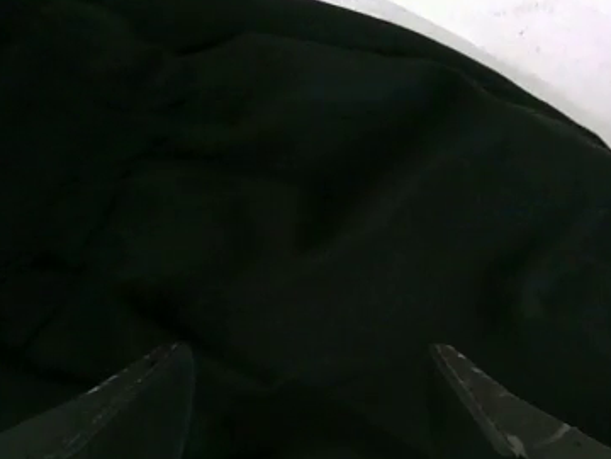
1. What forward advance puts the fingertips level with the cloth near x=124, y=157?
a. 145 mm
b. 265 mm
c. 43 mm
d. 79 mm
d.
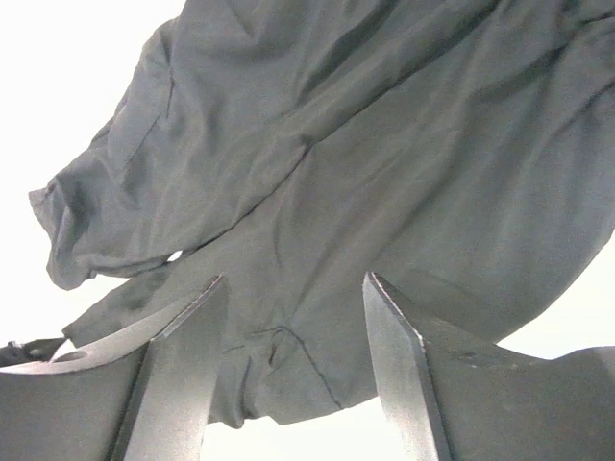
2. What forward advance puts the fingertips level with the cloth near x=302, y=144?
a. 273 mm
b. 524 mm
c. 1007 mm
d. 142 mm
d.
